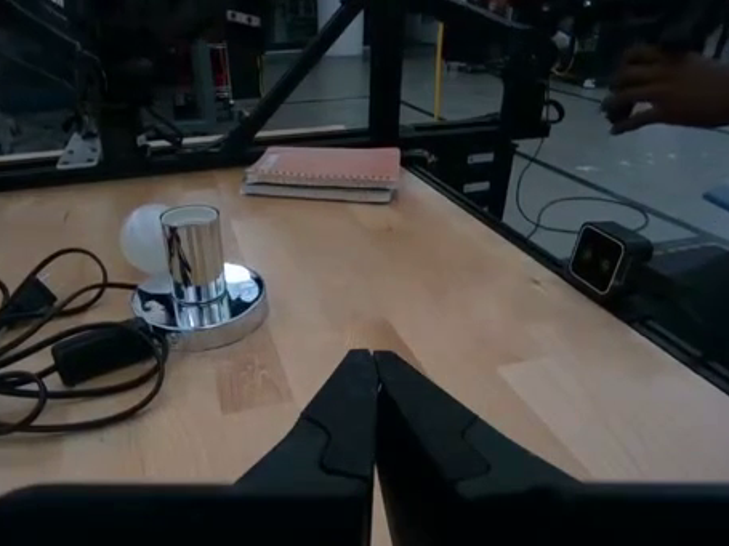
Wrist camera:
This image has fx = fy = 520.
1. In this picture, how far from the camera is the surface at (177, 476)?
Around 9.9 inches.
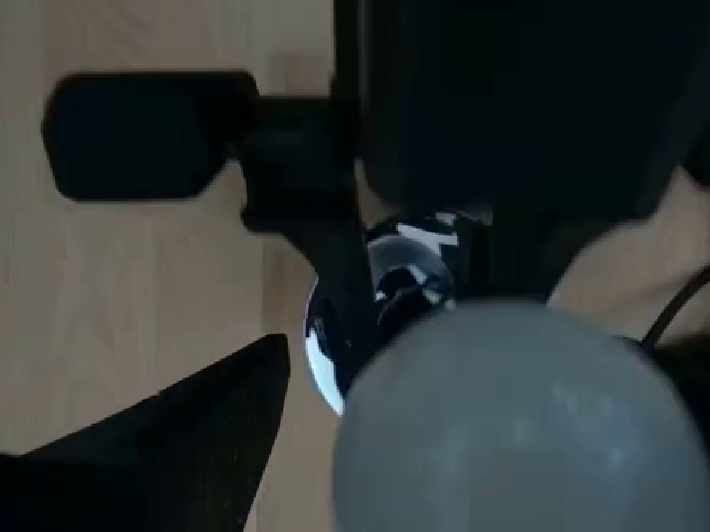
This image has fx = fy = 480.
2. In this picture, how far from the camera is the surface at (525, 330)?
Around 2.7 inches.
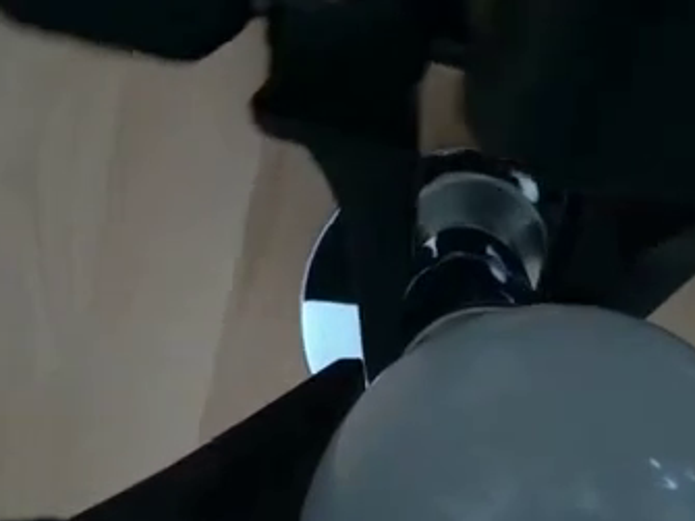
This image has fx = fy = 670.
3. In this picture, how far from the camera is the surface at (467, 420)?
Around 2.7 inches.
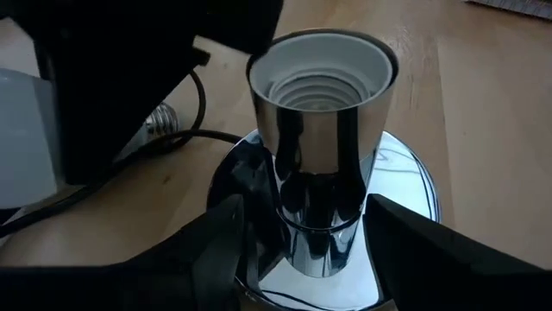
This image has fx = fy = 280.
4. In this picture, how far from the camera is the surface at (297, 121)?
Around 3.0 inches.
